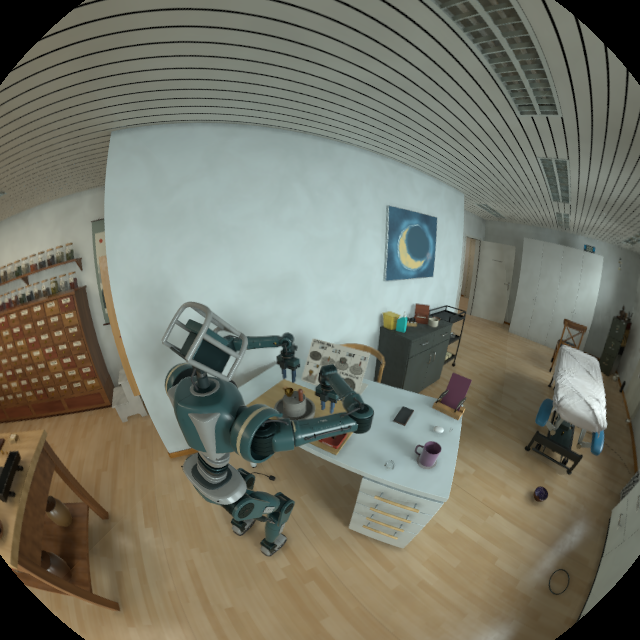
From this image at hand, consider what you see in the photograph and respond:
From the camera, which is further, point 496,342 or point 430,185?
point 496,342

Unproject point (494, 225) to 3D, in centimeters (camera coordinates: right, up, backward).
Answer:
(439.3, 237.9, -457.3)

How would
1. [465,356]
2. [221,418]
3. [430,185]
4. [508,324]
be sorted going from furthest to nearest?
[508,324] > [465,356] > [430,185] > [221,418]

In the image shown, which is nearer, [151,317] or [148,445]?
[151,317]

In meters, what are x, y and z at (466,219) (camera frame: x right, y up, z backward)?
(3.148, 2.159, -4.158)

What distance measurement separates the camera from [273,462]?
171.8cm

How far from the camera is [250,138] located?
125.7 centimetres

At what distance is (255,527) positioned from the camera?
1.14m

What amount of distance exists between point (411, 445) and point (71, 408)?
11.688ft

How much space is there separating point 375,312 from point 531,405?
8.009 ft

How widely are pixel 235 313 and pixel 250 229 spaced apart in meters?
0.59

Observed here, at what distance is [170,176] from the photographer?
1.09 m

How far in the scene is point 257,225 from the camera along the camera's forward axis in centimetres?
150.7

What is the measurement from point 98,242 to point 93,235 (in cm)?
11.2

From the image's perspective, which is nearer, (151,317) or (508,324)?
(151,317)

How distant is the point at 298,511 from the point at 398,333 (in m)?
1.80

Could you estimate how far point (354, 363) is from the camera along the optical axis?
4.806 ft

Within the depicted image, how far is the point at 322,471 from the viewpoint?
1648 millimetres

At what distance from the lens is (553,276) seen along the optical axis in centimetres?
317.4

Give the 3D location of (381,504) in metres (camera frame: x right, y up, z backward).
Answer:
(0.302, -0.906, -0.904)

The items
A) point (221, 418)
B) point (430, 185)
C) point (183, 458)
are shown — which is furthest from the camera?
point (430, 185)

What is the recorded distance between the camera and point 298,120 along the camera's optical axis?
1.21 meters

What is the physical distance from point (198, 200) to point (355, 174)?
1.29 m
